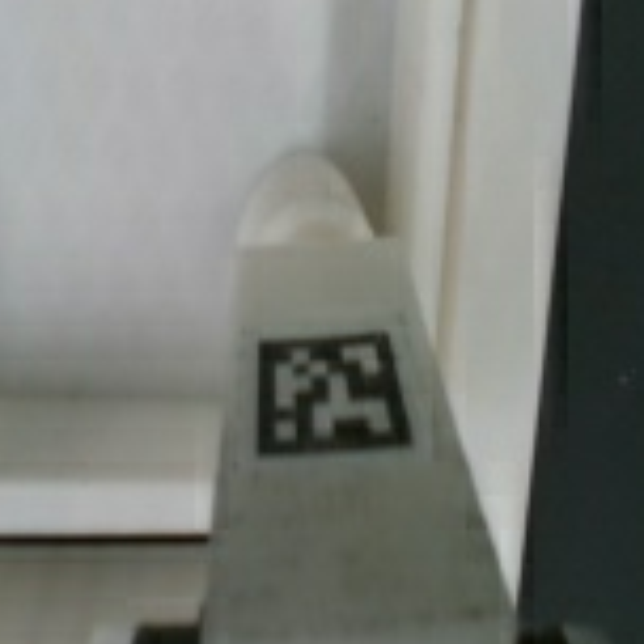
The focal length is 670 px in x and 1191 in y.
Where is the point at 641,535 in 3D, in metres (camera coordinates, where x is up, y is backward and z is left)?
(-0.034, -0.194, -0.091)

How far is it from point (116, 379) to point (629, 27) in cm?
13.5

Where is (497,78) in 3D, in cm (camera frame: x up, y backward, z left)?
(2.8, -13.6, -3.5)

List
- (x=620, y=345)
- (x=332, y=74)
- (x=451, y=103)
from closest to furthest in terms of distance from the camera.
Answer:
(x=451, y=103)
(x=332, y=74)
(x=620, y=345)

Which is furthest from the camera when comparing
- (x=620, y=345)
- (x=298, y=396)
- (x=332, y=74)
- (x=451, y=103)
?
(x=620, y=345)

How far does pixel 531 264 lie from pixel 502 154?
15 millimetres

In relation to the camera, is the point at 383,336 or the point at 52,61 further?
the point at 52,61

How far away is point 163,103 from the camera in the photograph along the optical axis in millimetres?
154

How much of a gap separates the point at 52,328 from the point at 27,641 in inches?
1.61

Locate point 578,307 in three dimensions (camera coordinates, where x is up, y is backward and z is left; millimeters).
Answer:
(2, -178, -67)

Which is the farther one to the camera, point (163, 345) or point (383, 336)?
point (163, 345)

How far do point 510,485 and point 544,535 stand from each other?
4.4 centimetres

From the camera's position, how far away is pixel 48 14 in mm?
148

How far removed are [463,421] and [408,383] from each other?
66mm

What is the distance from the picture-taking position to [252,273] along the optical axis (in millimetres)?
102

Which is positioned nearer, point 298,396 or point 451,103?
point 298,396

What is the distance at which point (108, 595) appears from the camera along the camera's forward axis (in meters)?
0.156

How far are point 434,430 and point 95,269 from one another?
0.104 m

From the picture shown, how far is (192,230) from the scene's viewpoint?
160 millimetres

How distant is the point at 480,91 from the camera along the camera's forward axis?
13.6 cm

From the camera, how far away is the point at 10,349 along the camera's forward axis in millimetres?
159

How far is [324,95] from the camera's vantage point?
158 mm

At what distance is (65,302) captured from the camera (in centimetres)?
15.9
